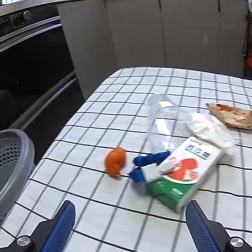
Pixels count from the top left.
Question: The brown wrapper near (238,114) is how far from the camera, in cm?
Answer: 29.9 cm

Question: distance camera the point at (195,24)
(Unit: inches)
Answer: 38.5 in

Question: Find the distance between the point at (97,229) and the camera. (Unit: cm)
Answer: 19.0 cm

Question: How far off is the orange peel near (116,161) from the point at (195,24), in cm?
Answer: 110.1 cm

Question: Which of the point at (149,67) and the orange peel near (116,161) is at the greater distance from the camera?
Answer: the point at (149,67)

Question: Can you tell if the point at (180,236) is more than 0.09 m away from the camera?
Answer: yes

